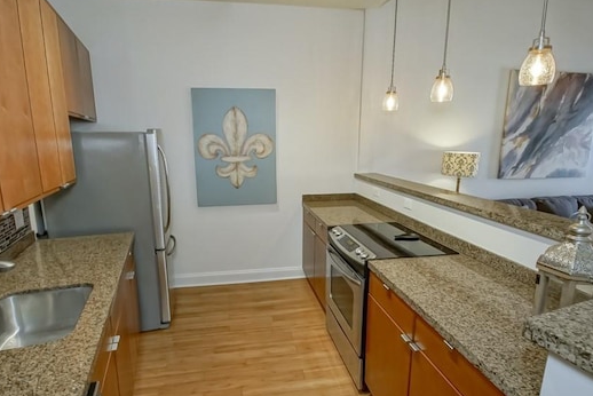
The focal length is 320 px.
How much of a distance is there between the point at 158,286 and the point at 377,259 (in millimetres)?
1785

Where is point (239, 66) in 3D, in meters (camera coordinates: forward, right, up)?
(3.13, -0.55, 1.28)

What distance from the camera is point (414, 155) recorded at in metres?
3.50

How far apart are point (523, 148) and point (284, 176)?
2.80 meters

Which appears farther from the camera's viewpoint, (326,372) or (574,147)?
(574,147)

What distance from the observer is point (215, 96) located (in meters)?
3.11

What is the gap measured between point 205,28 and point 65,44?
125 centimetres

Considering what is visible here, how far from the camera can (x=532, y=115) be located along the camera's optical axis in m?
3.70

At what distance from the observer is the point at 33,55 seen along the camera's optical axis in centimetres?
157

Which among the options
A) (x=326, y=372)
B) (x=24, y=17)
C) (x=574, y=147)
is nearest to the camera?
(x=24, y=17)

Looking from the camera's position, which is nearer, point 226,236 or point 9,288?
point 9,288

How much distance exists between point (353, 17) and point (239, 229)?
246cm

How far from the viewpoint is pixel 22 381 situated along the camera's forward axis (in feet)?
3.15

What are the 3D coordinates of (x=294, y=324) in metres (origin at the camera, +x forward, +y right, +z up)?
(2.78, -0.02, -1.08)

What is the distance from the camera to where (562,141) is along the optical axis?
152 inches

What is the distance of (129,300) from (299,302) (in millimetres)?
1560

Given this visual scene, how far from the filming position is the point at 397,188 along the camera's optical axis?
2648 millimetres

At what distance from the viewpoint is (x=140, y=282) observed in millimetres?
2560

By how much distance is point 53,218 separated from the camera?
7.55ft

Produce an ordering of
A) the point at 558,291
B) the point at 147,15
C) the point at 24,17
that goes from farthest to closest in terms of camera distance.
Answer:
the point at 147,15 > the point at 24,17 > the point at 558,291

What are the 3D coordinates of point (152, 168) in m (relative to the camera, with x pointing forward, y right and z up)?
(2.39, -1.07, 0.22)

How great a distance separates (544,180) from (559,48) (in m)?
1.51
